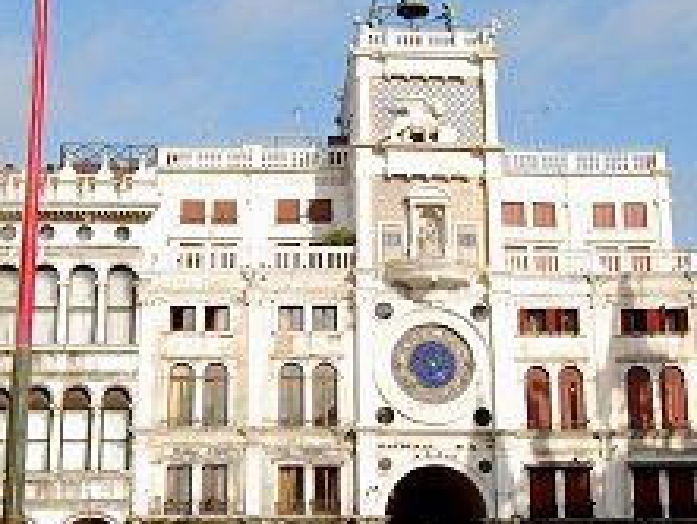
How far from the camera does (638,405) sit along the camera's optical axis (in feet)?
123

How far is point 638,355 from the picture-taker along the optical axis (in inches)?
1487

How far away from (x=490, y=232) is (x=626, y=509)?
934cm

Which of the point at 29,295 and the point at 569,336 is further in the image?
the point at 569,336

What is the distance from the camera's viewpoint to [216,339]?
1403 inches

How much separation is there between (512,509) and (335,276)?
8654 millimetres

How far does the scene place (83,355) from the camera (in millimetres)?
34254

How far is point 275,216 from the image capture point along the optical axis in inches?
1636

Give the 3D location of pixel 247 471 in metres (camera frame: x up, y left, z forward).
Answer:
(-6.17, 2.99, 34.53)

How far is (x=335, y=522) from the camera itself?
34.6 meters

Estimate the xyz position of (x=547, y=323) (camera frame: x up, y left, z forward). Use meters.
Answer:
(-1.93, -5.94, 37.90)

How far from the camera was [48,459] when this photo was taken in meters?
33.3

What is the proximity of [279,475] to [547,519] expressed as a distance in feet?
25.8

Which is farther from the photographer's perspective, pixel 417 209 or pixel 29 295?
pixel 417 209

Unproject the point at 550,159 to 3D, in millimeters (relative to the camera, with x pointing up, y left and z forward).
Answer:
(3502, -6773, 43034)

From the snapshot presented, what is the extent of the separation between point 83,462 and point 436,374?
433 inches

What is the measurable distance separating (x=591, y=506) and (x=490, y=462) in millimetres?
3191

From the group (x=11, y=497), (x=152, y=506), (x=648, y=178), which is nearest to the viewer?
(x=11, y=497)

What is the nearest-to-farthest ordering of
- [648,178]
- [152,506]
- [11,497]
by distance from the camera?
1. [11,497]
2. [152,506]
3. [648,178]

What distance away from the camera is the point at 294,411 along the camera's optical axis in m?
35.7

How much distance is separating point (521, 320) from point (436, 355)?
299 cm

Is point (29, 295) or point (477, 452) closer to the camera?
point (29, 295)

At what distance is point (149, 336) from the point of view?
35173mm
